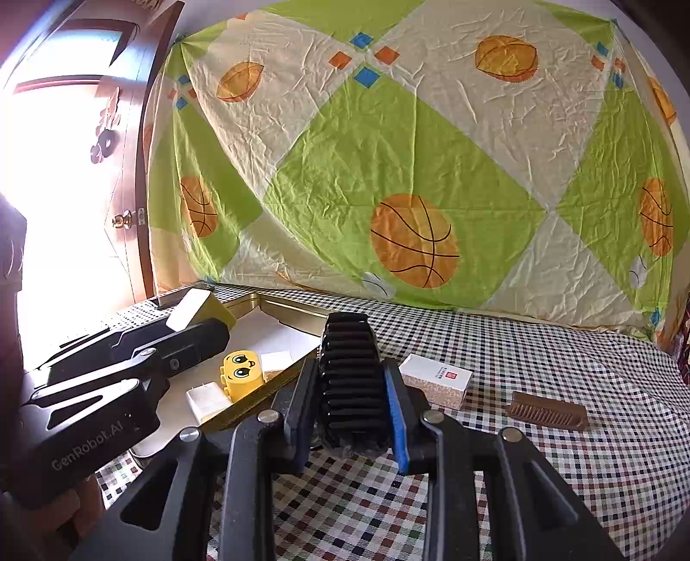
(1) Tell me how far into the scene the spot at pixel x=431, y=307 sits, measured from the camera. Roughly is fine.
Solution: 47cm.
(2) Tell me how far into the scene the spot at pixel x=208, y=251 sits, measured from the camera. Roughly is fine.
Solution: 57cm.
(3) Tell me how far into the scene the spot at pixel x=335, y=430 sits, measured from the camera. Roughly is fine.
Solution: 9cm.
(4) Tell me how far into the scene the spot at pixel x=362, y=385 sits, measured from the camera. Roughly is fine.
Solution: 10cm.
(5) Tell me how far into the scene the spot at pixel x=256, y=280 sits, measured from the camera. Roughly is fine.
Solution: 58cm.
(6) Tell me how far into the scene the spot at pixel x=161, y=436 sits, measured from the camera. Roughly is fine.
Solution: 17cm.
